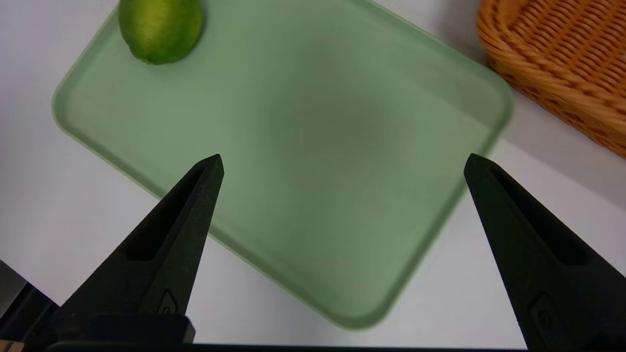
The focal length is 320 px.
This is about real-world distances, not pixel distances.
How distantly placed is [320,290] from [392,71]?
0.716 ft

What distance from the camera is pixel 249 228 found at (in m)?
0.298

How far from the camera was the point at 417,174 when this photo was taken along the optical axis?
29.5 cm

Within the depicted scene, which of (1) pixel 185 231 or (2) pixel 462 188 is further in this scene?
(2) pixel 462 188

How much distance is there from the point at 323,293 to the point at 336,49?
0.234 meters

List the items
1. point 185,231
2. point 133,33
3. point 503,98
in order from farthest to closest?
point 503,98 → point 133,33 → point 185,231

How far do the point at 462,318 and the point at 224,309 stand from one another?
21.6 cm

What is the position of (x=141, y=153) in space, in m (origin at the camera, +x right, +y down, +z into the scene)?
(-0.171, -0.024, 0.311)

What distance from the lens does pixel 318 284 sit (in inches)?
11.39

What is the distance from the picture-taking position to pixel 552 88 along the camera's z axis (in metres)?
0.221

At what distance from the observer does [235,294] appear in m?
0.293

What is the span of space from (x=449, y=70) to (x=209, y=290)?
30.9cm

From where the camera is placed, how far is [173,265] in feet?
0.252

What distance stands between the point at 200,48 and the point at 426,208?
27.1cm

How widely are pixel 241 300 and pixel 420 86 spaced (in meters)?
0.264

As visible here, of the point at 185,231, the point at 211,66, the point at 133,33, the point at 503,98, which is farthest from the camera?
the point at 211,66

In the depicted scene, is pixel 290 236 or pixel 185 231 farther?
pixel 290 236

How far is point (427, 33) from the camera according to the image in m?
0.302

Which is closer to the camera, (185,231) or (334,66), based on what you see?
(185,231)

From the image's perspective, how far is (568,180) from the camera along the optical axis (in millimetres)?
291

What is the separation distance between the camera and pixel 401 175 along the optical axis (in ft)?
0.971

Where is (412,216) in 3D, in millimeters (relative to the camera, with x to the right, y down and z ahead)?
(88, 36, 291)

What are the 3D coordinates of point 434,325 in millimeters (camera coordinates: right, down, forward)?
(106, 132, 282)
